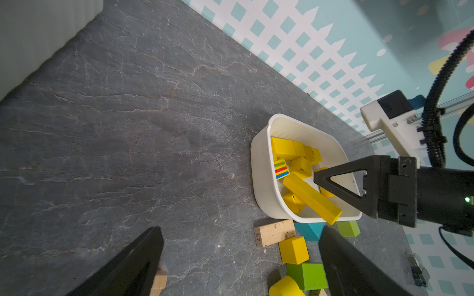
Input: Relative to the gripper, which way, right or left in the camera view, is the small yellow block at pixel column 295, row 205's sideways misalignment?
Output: right
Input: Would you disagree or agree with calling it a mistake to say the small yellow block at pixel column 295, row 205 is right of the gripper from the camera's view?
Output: disagree
